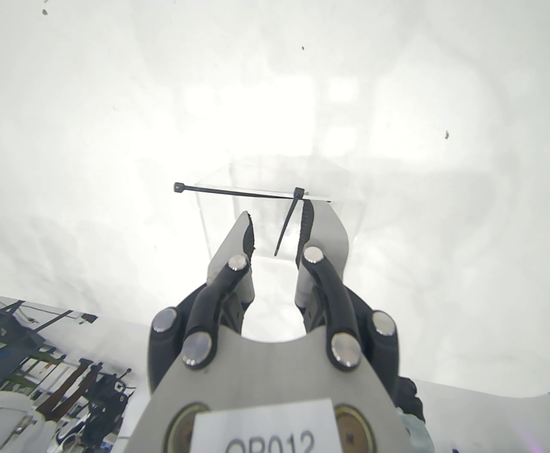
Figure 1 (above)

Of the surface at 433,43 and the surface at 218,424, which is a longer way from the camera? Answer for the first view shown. the surface at 433,43
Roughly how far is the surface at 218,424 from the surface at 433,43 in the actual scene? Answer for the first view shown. 17.1 centimetres
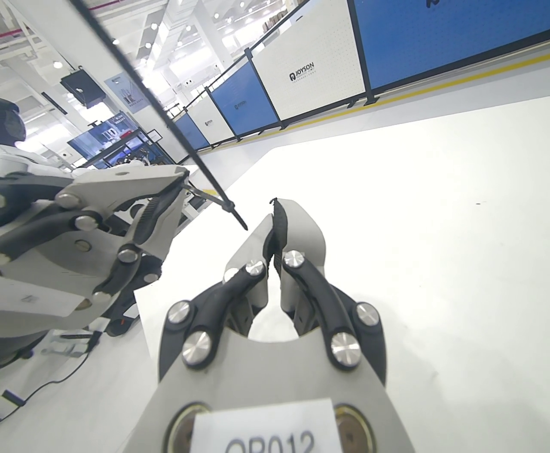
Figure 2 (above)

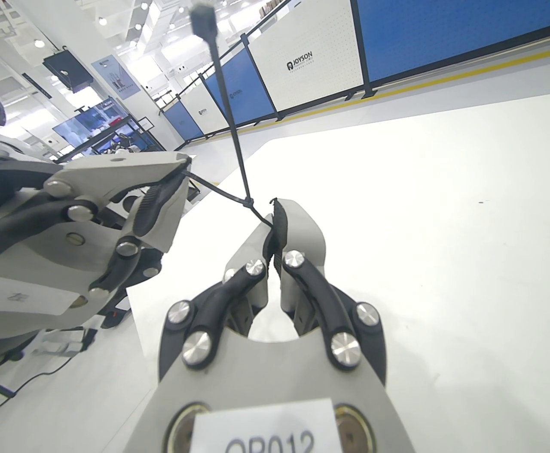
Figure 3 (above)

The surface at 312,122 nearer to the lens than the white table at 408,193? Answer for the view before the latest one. no
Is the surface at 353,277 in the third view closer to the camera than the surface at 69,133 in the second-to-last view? yes
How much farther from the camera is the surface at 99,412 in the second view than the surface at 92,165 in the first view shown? 94.2 centimetres
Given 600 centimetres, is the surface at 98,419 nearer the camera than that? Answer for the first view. yes
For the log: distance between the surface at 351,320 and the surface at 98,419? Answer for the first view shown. 451.8 centimetres
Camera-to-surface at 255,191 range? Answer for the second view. 49.9 centimetres
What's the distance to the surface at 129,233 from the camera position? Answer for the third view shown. 9.6 centimetres
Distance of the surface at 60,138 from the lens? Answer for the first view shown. 15.7 centimetres
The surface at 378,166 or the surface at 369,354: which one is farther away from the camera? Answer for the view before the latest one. the surface at 378,166
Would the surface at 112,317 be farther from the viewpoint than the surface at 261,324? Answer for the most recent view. yes
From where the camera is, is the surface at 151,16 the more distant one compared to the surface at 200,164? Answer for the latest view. yes
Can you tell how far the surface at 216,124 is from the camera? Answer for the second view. 391.9 centimetres
